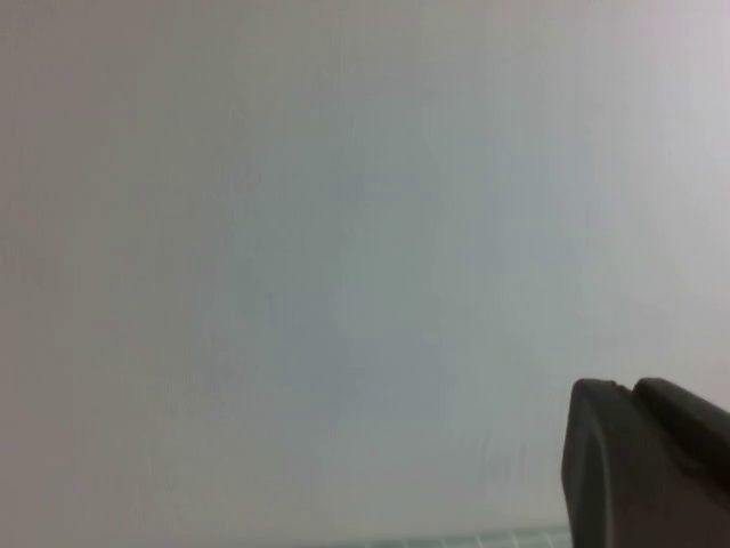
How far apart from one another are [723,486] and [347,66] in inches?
21.40

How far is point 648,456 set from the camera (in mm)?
88

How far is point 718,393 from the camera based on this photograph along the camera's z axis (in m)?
0.739

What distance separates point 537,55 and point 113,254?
1.334 ft

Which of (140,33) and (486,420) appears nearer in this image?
(140,33)

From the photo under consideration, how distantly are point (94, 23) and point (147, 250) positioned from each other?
0.613 feet

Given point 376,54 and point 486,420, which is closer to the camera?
point 376,54

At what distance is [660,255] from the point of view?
2.231 ft

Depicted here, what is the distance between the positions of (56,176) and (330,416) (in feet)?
1.083

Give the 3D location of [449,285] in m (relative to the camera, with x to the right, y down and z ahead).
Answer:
(0.088, 0.003, 0.658)

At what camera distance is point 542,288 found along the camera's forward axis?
673 millimetres

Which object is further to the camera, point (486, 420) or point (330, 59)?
point (486, 420)

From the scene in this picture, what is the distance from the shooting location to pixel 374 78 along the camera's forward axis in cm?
58.9

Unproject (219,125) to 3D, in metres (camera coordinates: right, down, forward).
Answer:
(-0.116, -0.133, 0.583)

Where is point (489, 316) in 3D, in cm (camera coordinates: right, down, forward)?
(12.9, 3.3, 67.4)

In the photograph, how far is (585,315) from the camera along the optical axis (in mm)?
689

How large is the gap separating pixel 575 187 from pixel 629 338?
0.563 ft

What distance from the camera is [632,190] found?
65.5cm

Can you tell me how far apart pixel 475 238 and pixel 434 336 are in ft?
0.340

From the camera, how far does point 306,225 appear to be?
62.0 cm

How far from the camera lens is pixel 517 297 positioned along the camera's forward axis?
26.46 inches
